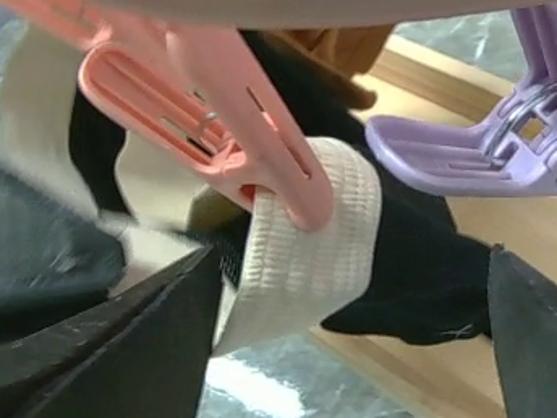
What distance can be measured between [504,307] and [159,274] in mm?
70

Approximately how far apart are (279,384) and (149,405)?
355mm

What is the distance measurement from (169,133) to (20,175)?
4.0 centimetres

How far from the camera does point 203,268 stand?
0.462 ft

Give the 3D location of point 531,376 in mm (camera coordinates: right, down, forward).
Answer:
(43, 29, 104)

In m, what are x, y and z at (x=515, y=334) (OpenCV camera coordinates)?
(0.045, 0.024, 0.117)

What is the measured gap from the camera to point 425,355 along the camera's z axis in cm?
42.1

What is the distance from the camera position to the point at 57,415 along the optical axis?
0.082 meters

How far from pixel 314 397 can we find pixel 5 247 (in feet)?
1.038

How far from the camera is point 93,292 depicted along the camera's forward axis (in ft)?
0.530

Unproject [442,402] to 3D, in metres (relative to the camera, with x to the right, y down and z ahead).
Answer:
(0.105, 0.124, 0.402)

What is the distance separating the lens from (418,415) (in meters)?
0.409

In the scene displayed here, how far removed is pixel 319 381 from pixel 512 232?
0.175 meters

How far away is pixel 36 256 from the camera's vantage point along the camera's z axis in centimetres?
16.1

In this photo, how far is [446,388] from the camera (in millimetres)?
406

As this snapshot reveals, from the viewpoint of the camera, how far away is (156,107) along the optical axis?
0.523 ft

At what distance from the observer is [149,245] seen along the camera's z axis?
177 mm
